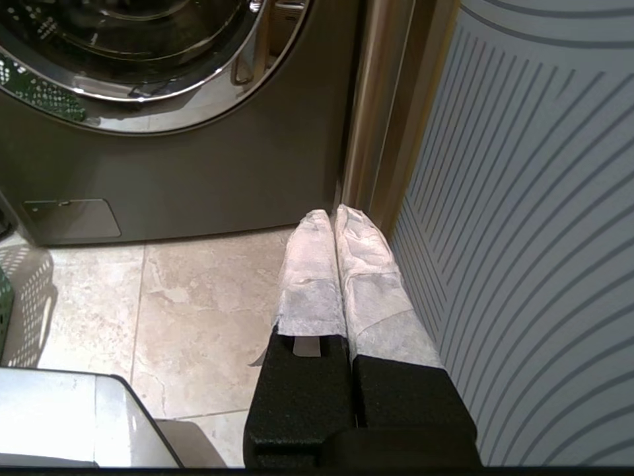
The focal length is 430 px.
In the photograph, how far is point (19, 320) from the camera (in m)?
0.780

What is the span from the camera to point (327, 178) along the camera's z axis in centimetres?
88.4

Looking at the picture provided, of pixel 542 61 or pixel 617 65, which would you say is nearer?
pixel 617 65

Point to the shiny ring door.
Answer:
(173, 116)

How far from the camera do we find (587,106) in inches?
7.40

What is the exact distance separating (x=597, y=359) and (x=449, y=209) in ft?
0.521

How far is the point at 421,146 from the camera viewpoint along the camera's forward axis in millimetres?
377

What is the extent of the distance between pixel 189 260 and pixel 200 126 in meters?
0.315

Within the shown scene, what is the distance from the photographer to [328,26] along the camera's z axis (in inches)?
25.37

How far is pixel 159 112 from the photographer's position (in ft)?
2.210

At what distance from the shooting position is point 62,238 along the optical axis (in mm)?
866

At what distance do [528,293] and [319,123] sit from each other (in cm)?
59.1

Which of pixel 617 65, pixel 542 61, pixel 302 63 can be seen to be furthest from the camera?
pixel 302 63

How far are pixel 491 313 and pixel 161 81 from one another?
1.929 feet

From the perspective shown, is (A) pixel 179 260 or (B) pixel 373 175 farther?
(A) pixel 179 260

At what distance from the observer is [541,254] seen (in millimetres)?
229

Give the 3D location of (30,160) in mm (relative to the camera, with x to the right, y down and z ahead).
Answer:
(-503, -135, 718)

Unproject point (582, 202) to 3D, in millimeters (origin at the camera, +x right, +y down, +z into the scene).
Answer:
(119, -16, 196)

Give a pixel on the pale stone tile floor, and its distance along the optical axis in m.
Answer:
(190,297), 0.845 m
